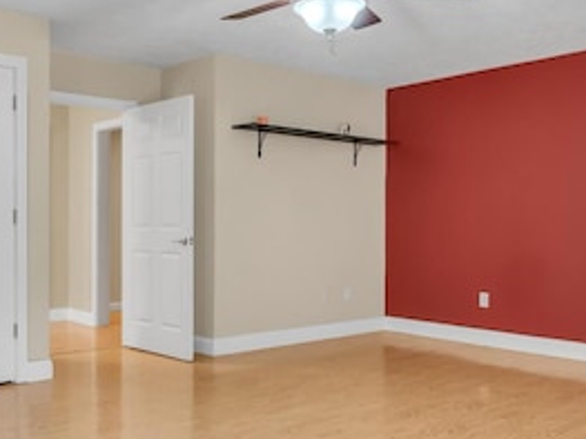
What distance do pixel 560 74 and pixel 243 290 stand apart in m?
3.18

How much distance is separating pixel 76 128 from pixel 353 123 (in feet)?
9.89

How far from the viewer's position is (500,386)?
4.69 metres

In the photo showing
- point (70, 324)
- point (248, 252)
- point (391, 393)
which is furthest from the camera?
point (70, 324)

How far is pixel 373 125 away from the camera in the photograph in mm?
6899

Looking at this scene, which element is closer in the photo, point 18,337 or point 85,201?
point 18,337

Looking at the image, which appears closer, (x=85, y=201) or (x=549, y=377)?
(x=549, y=377)

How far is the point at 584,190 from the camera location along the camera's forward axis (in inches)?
223

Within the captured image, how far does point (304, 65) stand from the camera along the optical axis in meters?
5.97

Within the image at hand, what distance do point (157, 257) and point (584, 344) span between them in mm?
3528

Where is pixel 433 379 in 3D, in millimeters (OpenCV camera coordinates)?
(969, 1119, 4839)

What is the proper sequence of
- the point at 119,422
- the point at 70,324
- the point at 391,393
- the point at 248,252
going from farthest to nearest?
the point at 70,324 → the point at 248,252 → the point at 391,393 → the point at 119,422

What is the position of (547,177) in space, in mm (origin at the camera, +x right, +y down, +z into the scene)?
(2120, -357, 5880)

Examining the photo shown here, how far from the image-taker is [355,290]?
6.72 meters

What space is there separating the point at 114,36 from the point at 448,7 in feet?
7.79

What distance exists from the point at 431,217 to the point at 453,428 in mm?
3192

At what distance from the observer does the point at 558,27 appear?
4.95 metres

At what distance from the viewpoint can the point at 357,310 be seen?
6.74 m

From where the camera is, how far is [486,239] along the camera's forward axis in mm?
6237

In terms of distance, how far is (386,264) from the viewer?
7.00 meters

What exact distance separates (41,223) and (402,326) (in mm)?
3753

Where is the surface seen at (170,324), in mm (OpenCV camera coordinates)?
(-996, 842, 5452)

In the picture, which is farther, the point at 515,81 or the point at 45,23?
the point at 515,81
